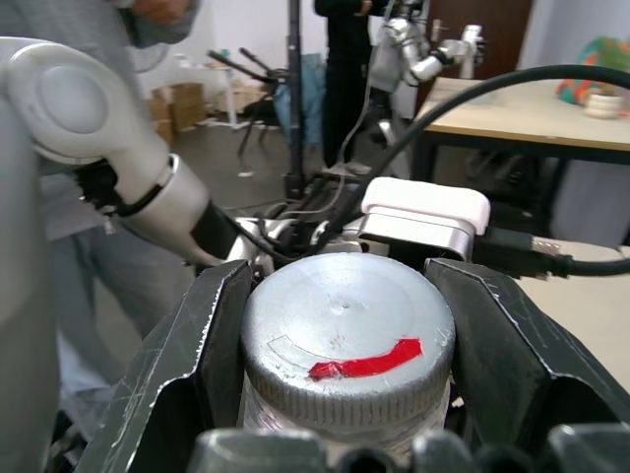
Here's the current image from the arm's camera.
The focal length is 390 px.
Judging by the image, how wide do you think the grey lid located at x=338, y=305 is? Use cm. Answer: ~4.3 centimetres
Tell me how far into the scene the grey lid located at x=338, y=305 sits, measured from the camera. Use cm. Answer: ~8.7 centimetres
